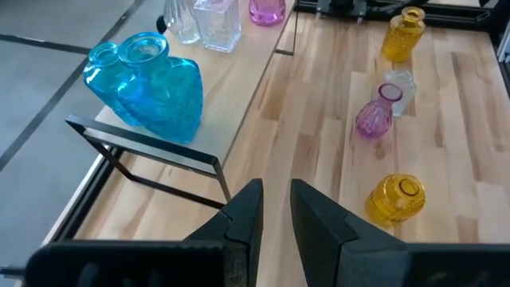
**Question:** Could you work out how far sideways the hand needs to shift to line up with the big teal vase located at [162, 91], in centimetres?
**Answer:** Left: 10.1 cm

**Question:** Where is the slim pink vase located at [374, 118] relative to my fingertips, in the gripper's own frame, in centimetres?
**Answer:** Right: 19.1 cm, down: 5.1 cm, forward: 33.4 cm

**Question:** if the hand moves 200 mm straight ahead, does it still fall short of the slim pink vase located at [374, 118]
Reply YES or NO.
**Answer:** YES

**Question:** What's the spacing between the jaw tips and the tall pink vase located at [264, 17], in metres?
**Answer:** Around 0.399 m

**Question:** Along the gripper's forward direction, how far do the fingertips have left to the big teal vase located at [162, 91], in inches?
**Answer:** Around 6.0 in

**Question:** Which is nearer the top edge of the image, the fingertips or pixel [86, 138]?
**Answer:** Pixel [86, 138]

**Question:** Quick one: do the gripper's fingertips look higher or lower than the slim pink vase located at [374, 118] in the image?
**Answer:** Lower

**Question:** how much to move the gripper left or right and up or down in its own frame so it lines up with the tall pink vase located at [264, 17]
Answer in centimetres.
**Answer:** Right: 0.2 cm, up: 11.1 cm

